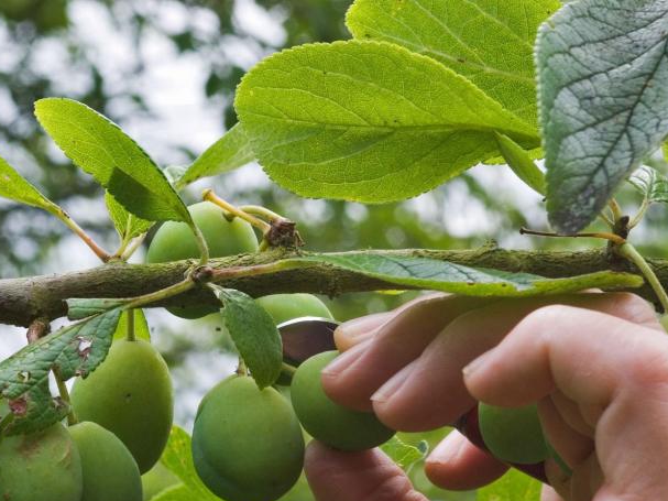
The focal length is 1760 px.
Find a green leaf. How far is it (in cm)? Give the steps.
Position in the image: (463, 275)
Endpoints: (288, 262), (638, 285)
Apparent size = √((638 - 288)² + (285 - 262)²) = 351 px
True size ≈ 8.8 cm
Distance from the camera = focal length × true size / apparent size = 1760 × 8.8 / 351 = 44.1 cm
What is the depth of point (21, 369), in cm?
46.0
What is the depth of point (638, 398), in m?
0.427
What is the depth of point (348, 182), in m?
0.511
